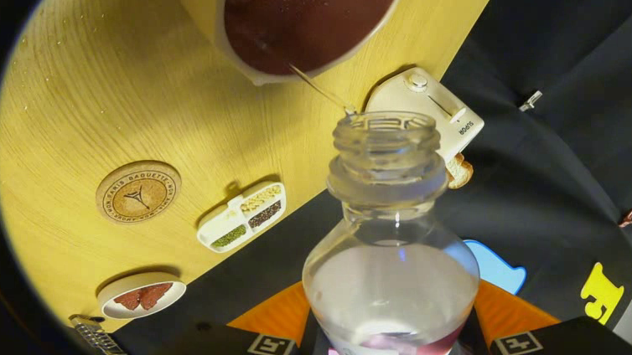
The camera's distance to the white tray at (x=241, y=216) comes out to 38 cm.
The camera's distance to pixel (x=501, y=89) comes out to 86 cm.
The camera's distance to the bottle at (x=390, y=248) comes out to 8 cm.
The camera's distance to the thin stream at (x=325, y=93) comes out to 33 cm.
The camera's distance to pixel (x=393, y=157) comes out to 7 cm.
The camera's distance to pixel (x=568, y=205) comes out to 68 cm.
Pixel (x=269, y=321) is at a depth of 10 cm.
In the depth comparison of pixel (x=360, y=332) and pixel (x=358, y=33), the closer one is pixel (x=360, y=332).
